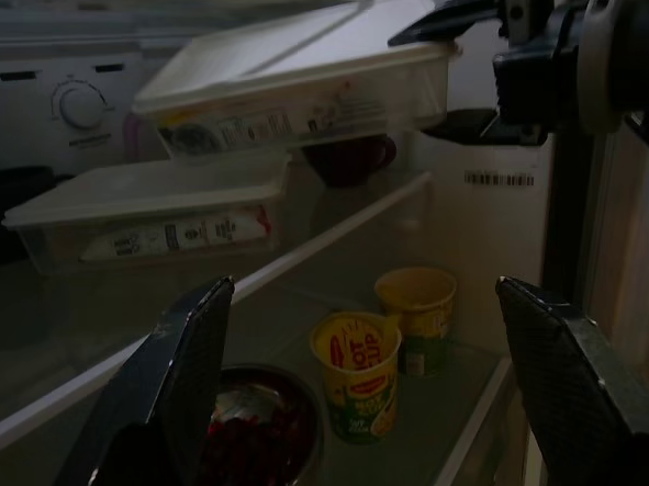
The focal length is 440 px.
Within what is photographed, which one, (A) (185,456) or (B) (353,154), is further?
(B) (353,154)

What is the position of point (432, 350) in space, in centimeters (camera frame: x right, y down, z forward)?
(12.1, 12.0, 49.1)

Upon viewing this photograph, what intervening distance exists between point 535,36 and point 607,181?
264 mm

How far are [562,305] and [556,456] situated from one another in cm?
2.8

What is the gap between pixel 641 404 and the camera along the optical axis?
0.064 metres

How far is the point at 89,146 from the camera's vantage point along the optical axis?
17.72 inches

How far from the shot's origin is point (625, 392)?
6.6cm

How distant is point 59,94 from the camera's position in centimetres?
42.6

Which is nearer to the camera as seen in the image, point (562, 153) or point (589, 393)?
point (589, 393)

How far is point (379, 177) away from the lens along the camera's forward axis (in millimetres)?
498

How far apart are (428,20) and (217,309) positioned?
0.706ft

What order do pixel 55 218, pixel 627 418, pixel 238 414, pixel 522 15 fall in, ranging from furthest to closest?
pixel 238 414 → pixel 55 218 → pixel 522 15 → pixel 627 418

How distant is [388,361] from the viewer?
0.395 metres

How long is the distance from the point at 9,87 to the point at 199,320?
17.10 inches

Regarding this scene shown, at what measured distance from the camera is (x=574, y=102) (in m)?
0.203

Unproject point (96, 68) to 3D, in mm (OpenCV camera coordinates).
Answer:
(-230, -176, 445)

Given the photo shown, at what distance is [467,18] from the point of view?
225 mm

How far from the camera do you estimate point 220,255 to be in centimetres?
32.4

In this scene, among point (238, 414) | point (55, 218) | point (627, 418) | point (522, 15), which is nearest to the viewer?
point (627, 418)

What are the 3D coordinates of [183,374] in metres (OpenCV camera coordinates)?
(-0.023, 0.022, 0.074)

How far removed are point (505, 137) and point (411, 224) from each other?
282 millimetres

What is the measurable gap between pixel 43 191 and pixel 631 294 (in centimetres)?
54.5
